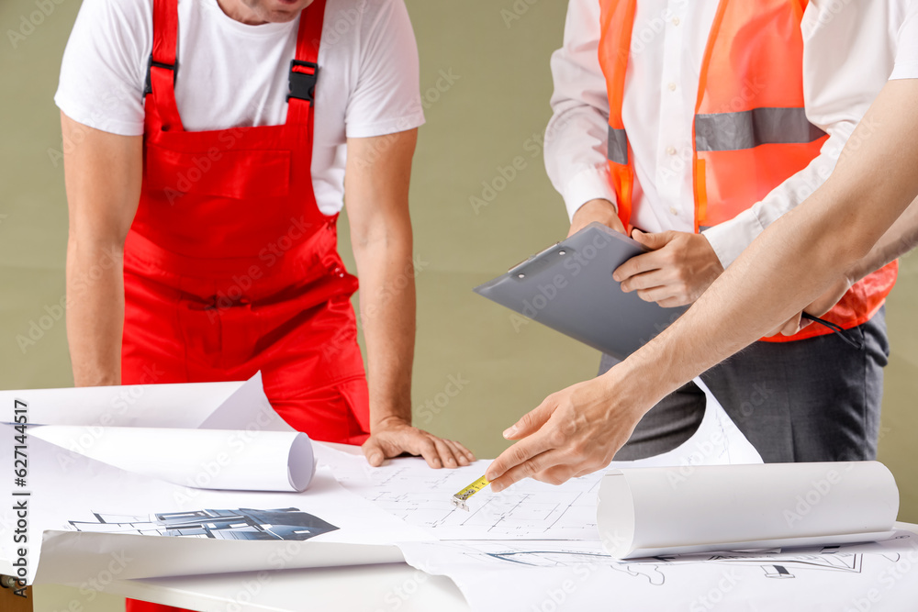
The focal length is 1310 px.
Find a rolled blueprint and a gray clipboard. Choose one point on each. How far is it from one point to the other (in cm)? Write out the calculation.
Rolled blueprint: pixel (743, 508), depth ≈ 158.9 cm
Gray clipboard: pixel (583, 293), depth ≈ 203.7 cm
Difference in the image plane ≈ 30.5 cm
Depth difference = 203.7 - 158.9 = 44.8 cm
Total distance = √(difference in the image plane² + depth difference²) = √(30.5² + 44.8²) = 54.2 cm
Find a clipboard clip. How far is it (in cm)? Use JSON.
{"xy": [538, 261], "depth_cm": 189.4}
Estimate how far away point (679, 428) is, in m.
2.345
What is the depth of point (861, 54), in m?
2.027
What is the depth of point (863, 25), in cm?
201.8
